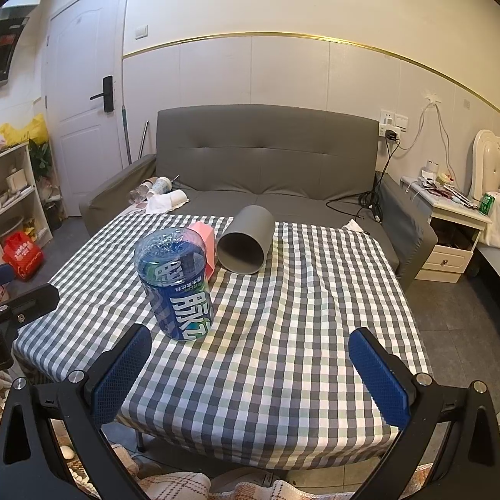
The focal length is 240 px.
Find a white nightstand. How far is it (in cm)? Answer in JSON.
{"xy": [444, 214], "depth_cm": 82.8}
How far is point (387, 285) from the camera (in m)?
0.326
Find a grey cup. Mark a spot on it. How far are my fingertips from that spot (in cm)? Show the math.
Where the fingertips would meet: at (253, 324), depth ≈ 12.9 cm
Grey cup: at (243, 245), depth ≈ 38.3 cm
Forward = object depth - fingertip depth = 38.3 - 12.9 = 25.4 cm
Right of the fingertips ≈ -1.3 cm
Down from the fingertips ≈ -5.8 cm
Total distance = √(forward² + right² + down²) = √(25.4² + (-1.3)² + (-5.8)²) = 26.1 cm
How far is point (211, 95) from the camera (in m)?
1.030
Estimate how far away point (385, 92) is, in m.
0.856
